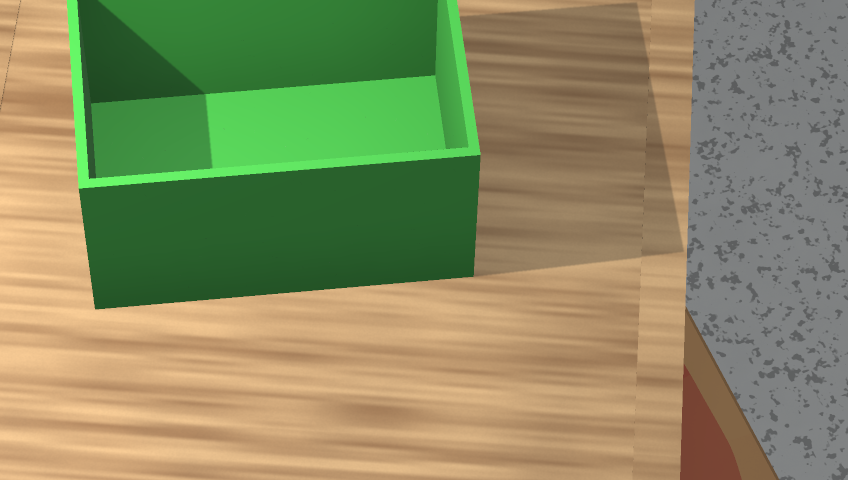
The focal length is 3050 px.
How far does the camera sit from the surface at column 287, row 437? A rough figure will do. In camera coordinates, the surface at column 287, row 437 has a depth of 1012 millimetres.
how far away is the surface at column 768, row 77 from the camera in this shot
A rough figure will do. The distance from the camera to the surface at column 768, row 77 is 2320 millimetres.
If you measured straight from the bin at column 270, row 111 to the surface at column 768, row 77 with a ruler, what would you get? A rough figure will do. The straight-line distance between the bin at column 270, row 111 and the surface at column 768, row 77 is 1281 millimetres.
For this image, determine the depth of the bin at column 270, row 111. A rough figure will do. The depth at the bin at column 270, row 111 is 1082 millimetres.
How far away does the surface at column 145, row 180 sit from the point where this was shot? A rough figure will do. Looking through the camera, the surface at column 145, row 180 is about 980 millimetres away.
Camera-to-surface at column 487, row 361 range? A rough figure will do. In camera coordinates, the surface at column 487, row 361 has a depth of 1030 millimetres.
Depth of the surface at column 508, row 317 from the viewer? A rough figure will do. The image puts the surface at column 508, row 317 at a depth of 1039 millimetres.
What is the distance between the camera and the surface at column 454, row 23? A rough figure will do. The range from the camera to the surface at column 454, row 23 is 1017 millimetres.
